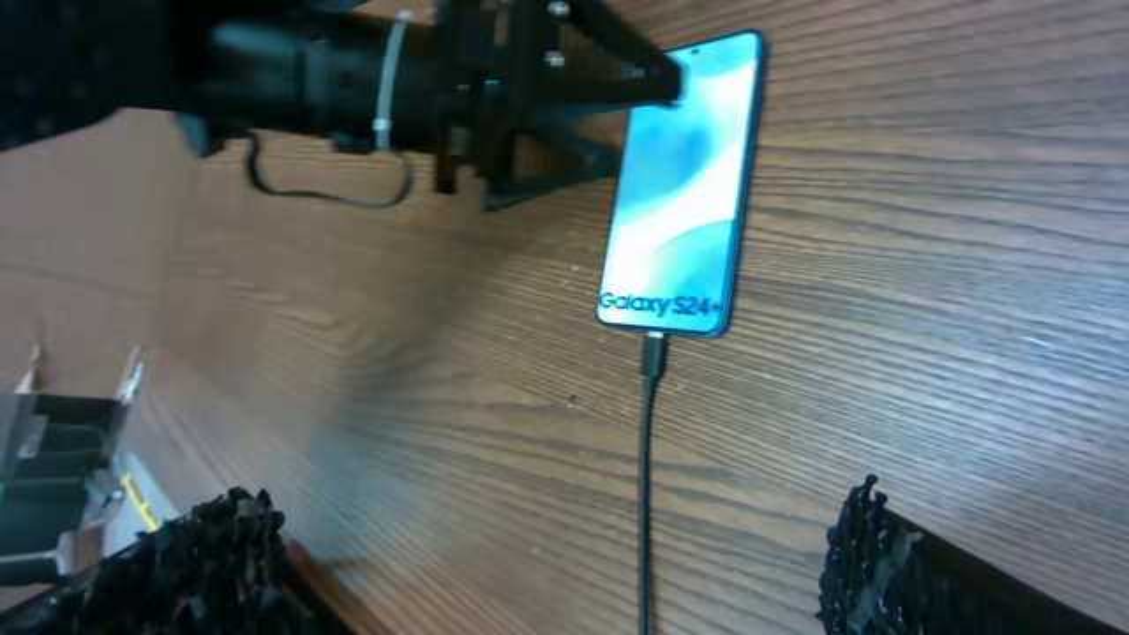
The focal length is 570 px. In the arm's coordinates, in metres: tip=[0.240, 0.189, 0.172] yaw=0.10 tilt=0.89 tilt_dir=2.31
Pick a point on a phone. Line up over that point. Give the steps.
Phone: pixel (667, 281)
Spot straight below the gripper: (822, 485)
Error right in the image ≈ -0.063 m
Error up in the image ≈ 0.100 m
Image right, in the arm's axes = (cos(yaw), sin(yaw)) = (cos(0.10), sin(0.10)) = (0.995, 0.100)
Image up, in the arm's axes = (-sin(yaw), cos(yaw)) = (-0.100, 0.995)
Move = error right × image right + error up × image up = -0.063 × (0.995, 0.100) + 0.100 × (-0.100, 0.995) = (-0.073, 0.093) m
Goal = tip + move = (0.240, 0.189) + (-0.073, 0.093) = (0.167, 0.282) m
Length of the move = √((-0.073)² + 0.093²) = 0.118 m
Lined up already (within 0.02 m)? 0.118 ≥ 0.02, so no
